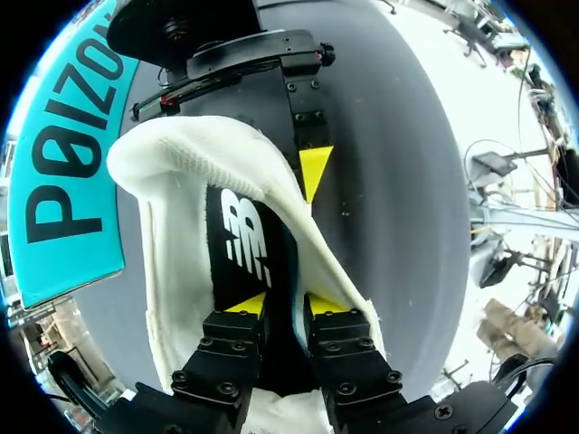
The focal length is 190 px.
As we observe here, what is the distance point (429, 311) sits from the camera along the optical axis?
15.0cm

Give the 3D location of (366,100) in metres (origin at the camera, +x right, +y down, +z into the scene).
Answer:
(0.071, -0.112, 0.140)

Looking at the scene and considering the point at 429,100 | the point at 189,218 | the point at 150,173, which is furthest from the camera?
the point at 429,100

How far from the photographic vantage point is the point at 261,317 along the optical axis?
0.087 metres

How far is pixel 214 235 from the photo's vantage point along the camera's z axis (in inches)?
4.48

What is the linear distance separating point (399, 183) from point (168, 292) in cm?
18.7

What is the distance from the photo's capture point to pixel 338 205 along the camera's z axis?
14.7 cm

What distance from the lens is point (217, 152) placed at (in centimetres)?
6.8

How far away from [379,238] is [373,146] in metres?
0.078

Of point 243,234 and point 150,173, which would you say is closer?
point 150,173

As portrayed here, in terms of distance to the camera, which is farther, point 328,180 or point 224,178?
point 328,180

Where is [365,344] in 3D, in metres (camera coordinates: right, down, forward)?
(0.032, 0.052, 0.065)

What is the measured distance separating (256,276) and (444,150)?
0.697 feet

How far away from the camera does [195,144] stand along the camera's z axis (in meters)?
0.065

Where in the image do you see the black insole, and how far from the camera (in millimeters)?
(239, 235), 113 millimeters

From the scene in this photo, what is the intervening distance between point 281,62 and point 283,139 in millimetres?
71

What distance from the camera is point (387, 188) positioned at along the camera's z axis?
14.5 cm

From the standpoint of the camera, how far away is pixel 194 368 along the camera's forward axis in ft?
0.161
